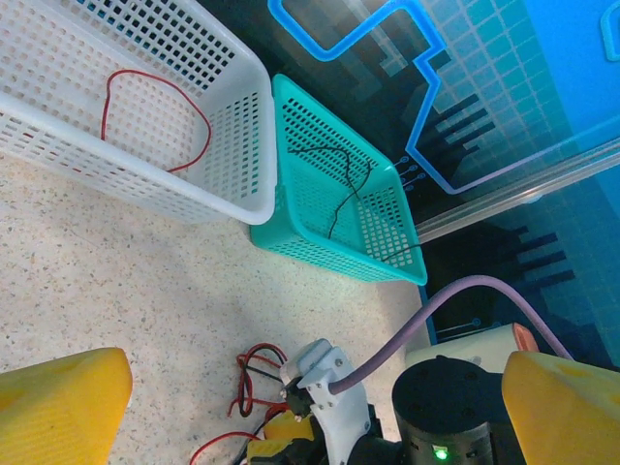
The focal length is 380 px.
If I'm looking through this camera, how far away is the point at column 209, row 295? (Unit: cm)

41.9 cm

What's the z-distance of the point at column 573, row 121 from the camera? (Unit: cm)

70.2 cm

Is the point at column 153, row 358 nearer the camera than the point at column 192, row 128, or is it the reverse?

the point at column 153, row 358

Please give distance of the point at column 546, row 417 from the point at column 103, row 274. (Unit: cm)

35.1 cm

